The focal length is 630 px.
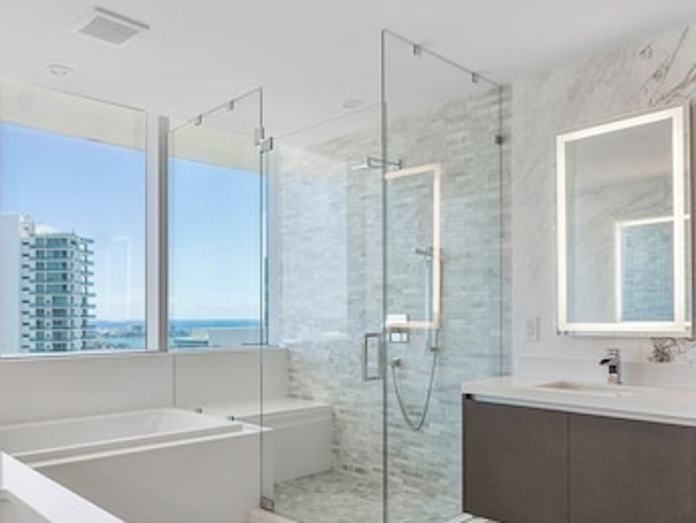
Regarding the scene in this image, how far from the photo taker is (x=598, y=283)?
3301 millimetres

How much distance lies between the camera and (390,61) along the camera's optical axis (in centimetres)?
327

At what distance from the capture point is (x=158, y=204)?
13.8 ft

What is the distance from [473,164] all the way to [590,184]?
2.05 feet

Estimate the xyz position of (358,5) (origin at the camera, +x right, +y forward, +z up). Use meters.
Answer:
(0.03, 2.80, 1.07)

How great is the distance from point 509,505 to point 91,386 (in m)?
2.51

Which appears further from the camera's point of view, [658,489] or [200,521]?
[200,521]

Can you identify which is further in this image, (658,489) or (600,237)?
(600,237)

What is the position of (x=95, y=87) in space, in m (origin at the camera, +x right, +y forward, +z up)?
(-1.45, 3.57, 0.99)

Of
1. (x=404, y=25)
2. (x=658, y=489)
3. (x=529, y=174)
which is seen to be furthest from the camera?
(x=529, y=174)

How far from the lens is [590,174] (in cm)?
339

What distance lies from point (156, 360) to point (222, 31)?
7.05ft

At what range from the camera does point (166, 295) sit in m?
4.17

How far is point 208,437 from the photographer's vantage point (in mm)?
3326

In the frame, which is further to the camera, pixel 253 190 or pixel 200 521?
pixel 253 190

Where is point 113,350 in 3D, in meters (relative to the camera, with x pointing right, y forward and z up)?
(-1.55, 3.97, -0.59)

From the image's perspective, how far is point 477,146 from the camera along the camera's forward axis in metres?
3.73

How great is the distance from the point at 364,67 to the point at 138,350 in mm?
2286

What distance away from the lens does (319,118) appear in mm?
3976

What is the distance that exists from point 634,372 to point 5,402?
3.35 metres

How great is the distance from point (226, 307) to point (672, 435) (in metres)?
2.47

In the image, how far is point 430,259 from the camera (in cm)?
343

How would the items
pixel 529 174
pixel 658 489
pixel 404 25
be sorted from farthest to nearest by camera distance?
pixel 529 174 > pixel 404 25 > pixel 658 489
